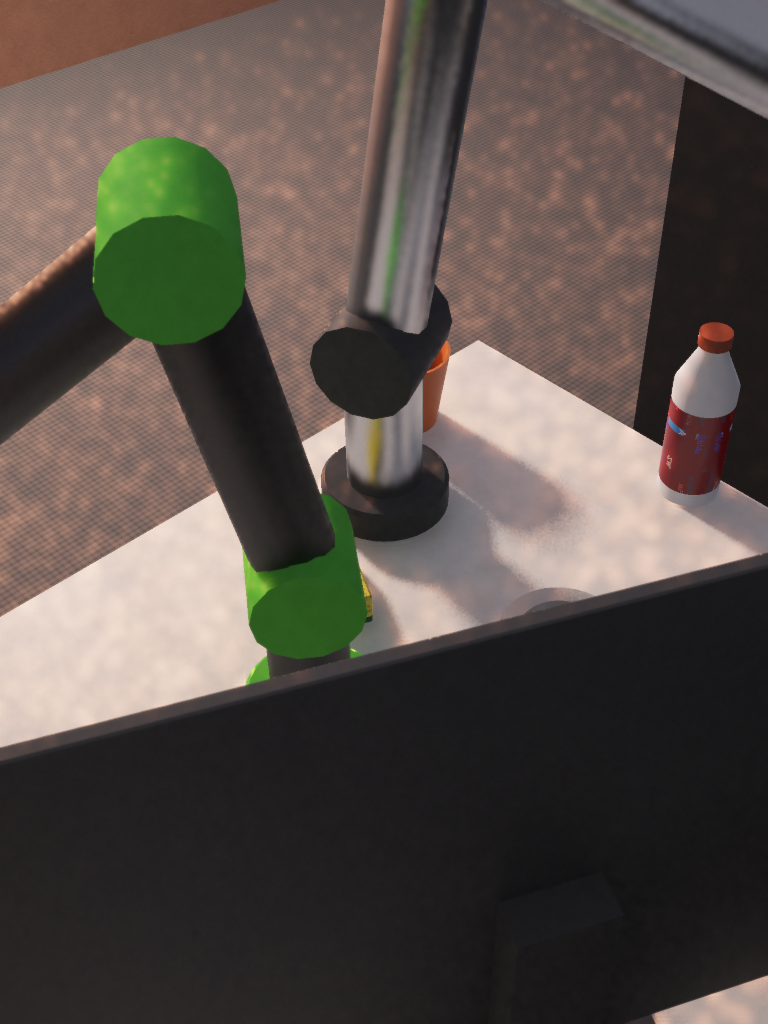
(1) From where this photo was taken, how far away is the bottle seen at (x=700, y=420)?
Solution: Somewhere near 1.17 meters.
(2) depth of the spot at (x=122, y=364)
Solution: It's about 2.47 meters away.
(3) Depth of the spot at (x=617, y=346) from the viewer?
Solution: Roughly 2.49 meters.
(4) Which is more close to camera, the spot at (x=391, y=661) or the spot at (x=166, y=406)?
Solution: The spot at (x=391, y=661) sits closer.
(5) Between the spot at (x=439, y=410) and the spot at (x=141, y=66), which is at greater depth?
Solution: It would be the spot at (x=141, y=66).
